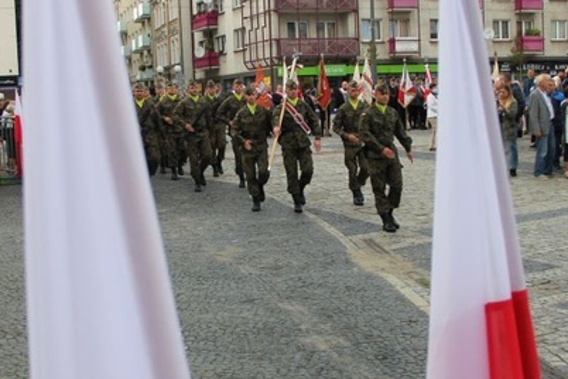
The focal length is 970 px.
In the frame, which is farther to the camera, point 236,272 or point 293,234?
point 293,234

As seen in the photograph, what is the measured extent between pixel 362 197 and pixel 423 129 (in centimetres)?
2222

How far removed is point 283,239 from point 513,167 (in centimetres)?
788

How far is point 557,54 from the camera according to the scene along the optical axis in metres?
70.4

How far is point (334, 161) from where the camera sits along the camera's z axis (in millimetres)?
23511

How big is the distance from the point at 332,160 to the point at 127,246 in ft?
73.5

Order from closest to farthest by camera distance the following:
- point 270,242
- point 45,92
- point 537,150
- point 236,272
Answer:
point 45,92 < point 236,272 < point 270,242 < point 537,150

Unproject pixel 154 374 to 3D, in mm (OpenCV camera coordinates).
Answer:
(-220, 313, 1632)

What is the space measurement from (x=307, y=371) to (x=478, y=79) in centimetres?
418

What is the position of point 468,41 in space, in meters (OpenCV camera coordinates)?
(0.41, -0.32, 2.15)

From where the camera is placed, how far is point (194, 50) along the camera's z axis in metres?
77.0

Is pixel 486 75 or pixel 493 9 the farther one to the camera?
pixel 493 9

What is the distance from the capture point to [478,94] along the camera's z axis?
2.14 metres

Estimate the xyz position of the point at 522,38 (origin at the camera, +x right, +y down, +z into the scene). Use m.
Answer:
(15.40, -9.72, 63.27)

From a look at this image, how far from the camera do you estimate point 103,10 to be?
1584 mm

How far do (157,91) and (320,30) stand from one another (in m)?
41.1

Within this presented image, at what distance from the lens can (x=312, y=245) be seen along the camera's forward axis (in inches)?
446

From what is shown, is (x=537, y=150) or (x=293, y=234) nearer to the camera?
(x=293, y=234)

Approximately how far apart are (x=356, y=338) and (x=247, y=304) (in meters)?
1.51

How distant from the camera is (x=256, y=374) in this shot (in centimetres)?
603

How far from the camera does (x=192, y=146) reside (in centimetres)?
1836

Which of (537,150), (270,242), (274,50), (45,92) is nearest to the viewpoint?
(45,92)

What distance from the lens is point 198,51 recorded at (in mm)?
74139
